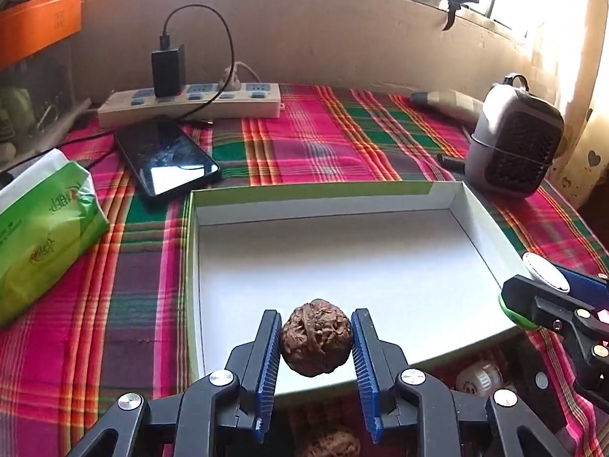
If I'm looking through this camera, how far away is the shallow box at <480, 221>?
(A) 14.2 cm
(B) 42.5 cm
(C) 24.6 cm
C
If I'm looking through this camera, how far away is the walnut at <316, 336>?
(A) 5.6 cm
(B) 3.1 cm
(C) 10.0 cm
C
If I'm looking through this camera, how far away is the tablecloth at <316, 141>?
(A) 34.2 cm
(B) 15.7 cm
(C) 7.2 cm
A
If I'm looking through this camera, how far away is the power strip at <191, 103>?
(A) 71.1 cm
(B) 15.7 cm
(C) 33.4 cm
C
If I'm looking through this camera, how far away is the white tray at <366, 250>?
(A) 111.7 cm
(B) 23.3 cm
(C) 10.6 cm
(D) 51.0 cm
B
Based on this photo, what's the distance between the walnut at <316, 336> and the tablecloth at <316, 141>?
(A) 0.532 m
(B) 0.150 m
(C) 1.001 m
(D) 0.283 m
D
